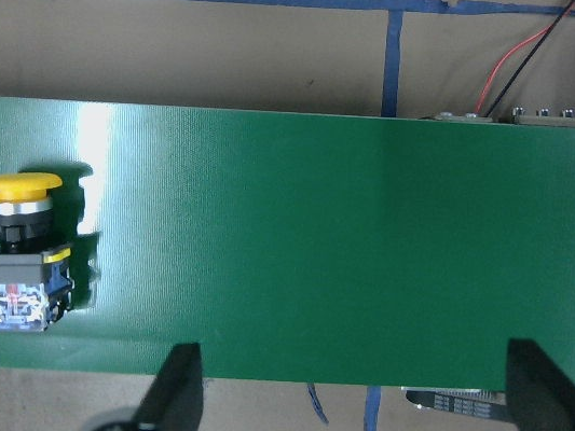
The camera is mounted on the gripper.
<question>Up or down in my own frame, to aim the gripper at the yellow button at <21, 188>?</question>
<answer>Up.</answer>
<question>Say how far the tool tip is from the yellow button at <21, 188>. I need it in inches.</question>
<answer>Approximately 7.8 inches.</answer>
